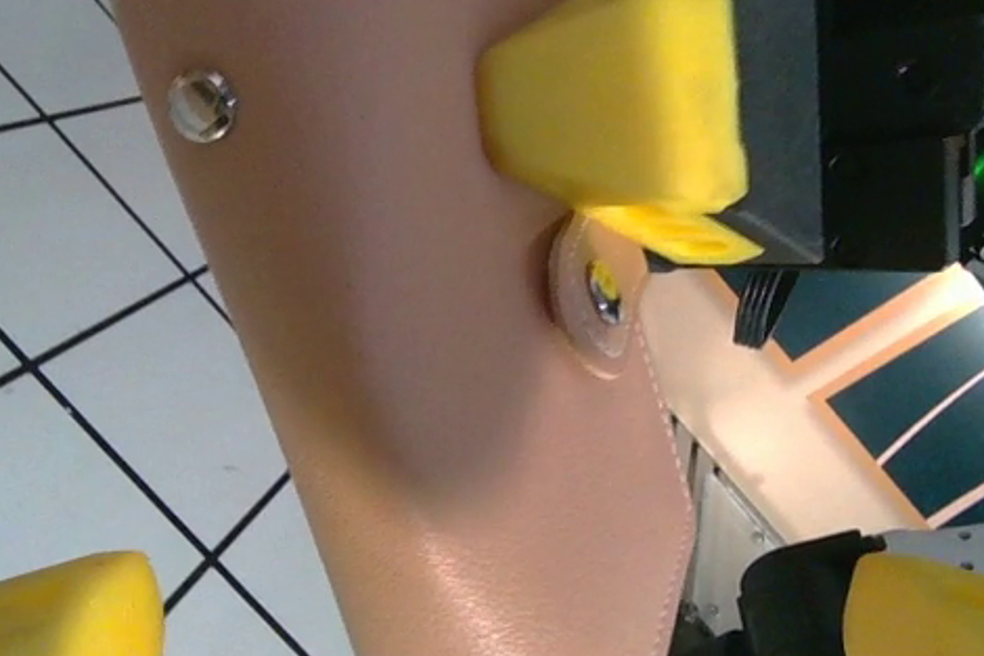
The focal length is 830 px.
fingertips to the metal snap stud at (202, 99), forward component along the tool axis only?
0.8 centimetres
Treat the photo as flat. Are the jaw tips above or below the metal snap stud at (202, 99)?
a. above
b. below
b
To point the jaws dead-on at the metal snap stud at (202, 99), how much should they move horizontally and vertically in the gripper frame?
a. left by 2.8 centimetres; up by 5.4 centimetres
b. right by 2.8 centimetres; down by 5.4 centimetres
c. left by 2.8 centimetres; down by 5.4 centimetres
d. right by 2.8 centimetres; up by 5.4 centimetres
a
